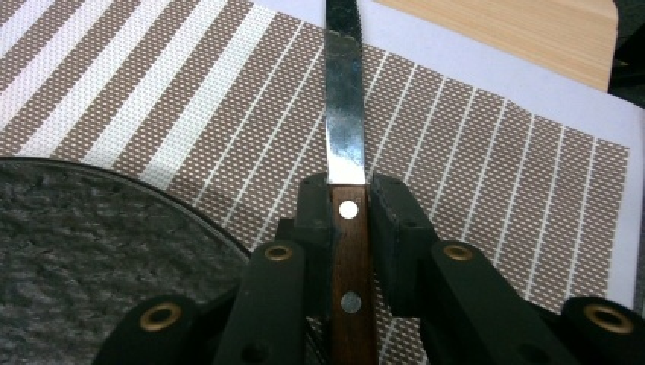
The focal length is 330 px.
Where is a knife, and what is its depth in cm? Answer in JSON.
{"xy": [352, 324], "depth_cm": 8.0}
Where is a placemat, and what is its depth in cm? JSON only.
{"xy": [162, 90], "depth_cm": 13.1}
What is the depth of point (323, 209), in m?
0.081
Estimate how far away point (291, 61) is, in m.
0.137
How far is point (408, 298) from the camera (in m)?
0.074
